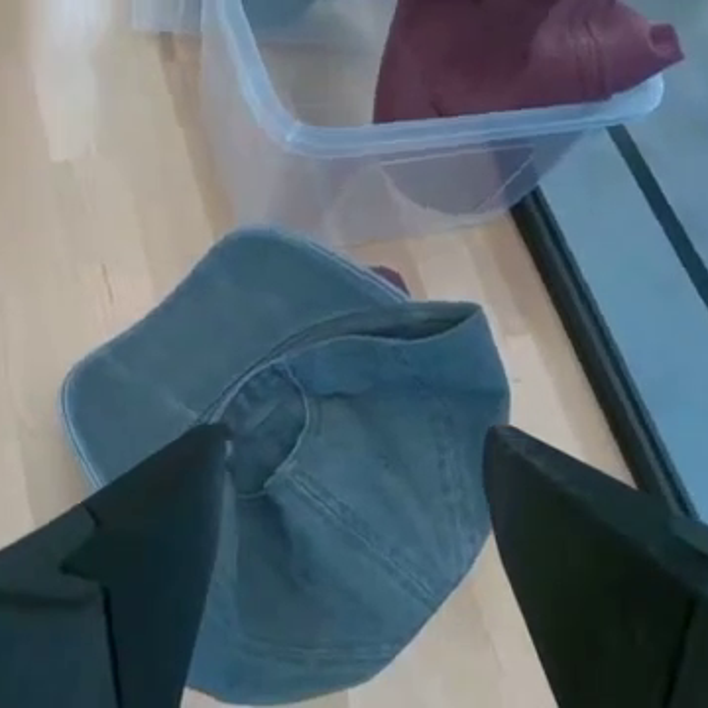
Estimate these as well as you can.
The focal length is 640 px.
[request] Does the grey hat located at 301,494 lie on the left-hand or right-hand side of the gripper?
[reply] left
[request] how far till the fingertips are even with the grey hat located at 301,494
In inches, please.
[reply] about 7.2in
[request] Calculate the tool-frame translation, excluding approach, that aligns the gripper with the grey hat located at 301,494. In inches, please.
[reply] left: 0.4in; down: 4.9in
